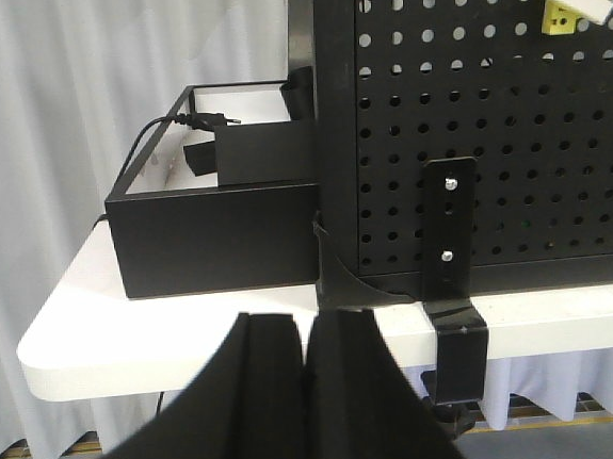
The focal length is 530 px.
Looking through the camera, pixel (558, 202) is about 12.1 inches away.
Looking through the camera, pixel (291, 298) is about 13.6 inches away.
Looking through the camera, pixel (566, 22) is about 10.0 inches away.
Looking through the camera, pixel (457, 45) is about 10.4 inches away.
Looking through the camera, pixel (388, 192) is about 11.7 inches away.
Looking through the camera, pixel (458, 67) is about 10.7 inches away.
